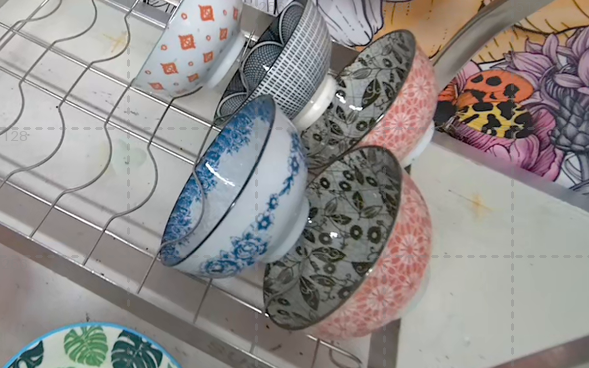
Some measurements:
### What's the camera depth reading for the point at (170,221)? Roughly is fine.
It's about 308 mm away.

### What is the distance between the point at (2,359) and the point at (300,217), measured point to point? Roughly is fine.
202 mm

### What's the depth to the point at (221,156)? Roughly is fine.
That's 327 mm.

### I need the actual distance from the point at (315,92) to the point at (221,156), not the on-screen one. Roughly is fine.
Roughly 81 mm in a straight line.

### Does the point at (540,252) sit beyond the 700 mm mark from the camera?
No

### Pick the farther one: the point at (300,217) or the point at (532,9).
The point at (532,9) is deeper.

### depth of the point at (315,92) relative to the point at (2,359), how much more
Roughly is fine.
The point at (315,92) sits 100 mm further back.

